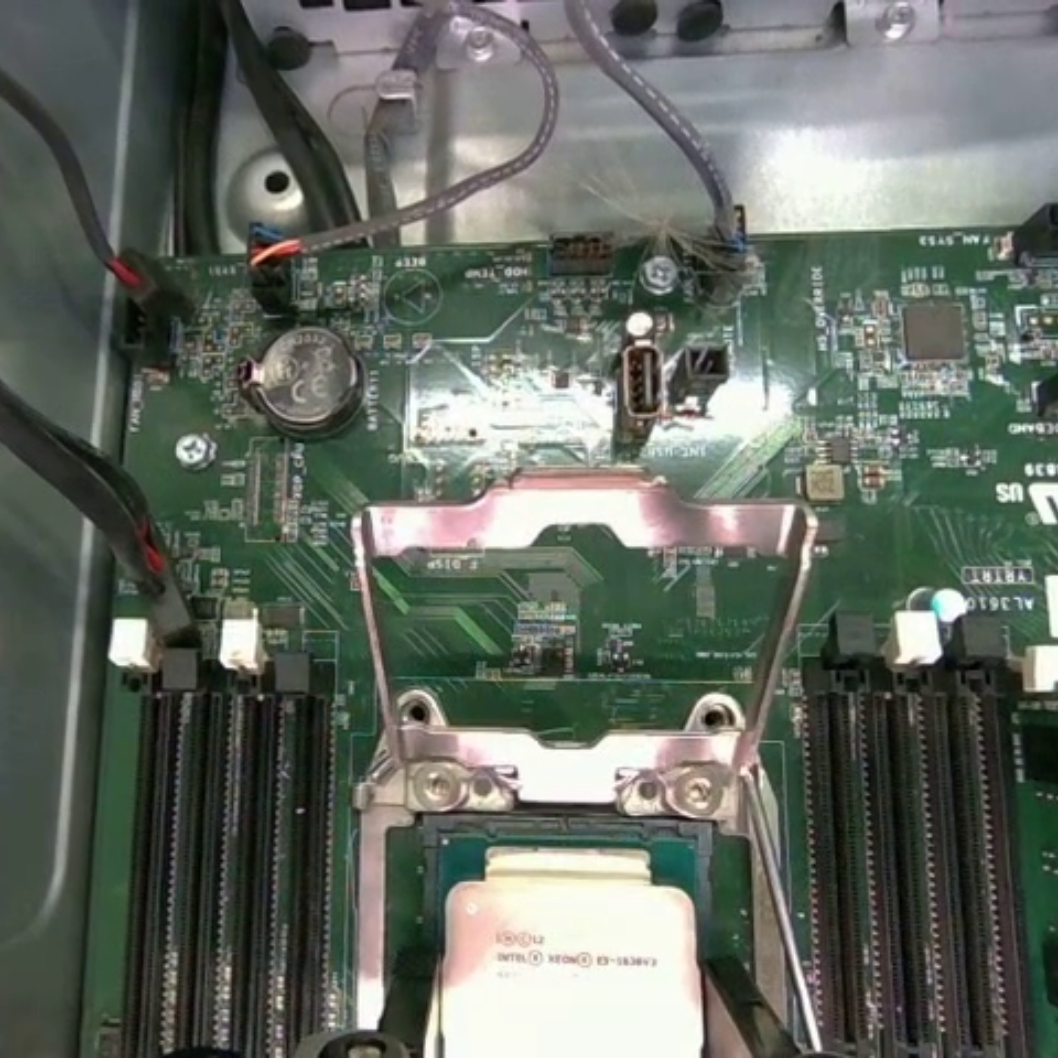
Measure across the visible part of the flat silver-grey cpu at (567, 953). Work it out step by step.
Real size ≈ 4.3 cm
Opposite edges: (441, 953), (697, 953)
Apparent size = 697 − 441 = 256 px
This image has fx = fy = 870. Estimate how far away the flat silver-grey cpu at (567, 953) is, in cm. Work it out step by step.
Depth = focal length × real size / apparent size = 870 × 4.3 / 256 = 14.6 cm
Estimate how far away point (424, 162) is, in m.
0.204
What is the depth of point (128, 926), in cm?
16.2
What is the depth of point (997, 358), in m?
0.166
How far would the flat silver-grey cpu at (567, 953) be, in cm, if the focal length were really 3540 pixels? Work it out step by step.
Depth = focal length × real size / apparent size = 3540 × 4.3 / 256 = 59.5 cm
